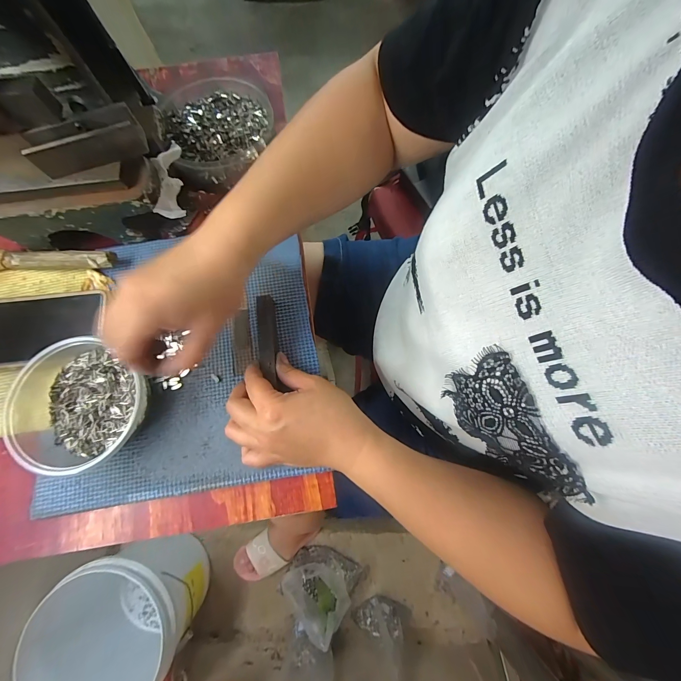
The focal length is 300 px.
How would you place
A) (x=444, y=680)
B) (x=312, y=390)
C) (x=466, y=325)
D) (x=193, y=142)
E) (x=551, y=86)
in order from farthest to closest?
(x=444, y=680) → (x=193, y=142) → (x=312, y=390) → (x=466, y=325) → (x=551, y=86)

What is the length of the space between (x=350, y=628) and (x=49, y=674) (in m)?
0.661

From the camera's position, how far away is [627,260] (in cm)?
14.5

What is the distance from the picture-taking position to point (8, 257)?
0.337m

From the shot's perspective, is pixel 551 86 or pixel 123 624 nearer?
pixel 551 86

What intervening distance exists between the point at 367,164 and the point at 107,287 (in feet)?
1.001

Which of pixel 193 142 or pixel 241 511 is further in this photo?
pixel 193 142

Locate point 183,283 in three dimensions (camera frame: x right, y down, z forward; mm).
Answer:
(-108, -39, 209)

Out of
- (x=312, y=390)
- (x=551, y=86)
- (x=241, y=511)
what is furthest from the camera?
(x=241, y=511)

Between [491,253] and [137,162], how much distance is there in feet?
1.108

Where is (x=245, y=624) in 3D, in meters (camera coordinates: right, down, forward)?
(-0.259, 0.772, 0.829)

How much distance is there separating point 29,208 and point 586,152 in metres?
0.443

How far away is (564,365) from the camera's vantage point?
6.71 inches

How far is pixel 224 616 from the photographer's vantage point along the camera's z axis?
2.732ft

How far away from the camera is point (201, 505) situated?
0.290m

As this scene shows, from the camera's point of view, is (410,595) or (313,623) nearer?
(313,623)

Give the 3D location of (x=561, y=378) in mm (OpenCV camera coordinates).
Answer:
(123, 21, 169)

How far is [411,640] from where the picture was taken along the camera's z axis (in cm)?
81.1

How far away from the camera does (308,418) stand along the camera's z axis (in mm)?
241

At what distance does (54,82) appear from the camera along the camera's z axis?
307 mm

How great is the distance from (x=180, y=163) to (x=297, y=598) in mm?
975

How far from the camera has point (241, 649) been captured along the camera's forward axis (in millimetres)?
791

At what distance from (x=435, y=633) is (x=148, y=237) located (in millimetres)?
1149
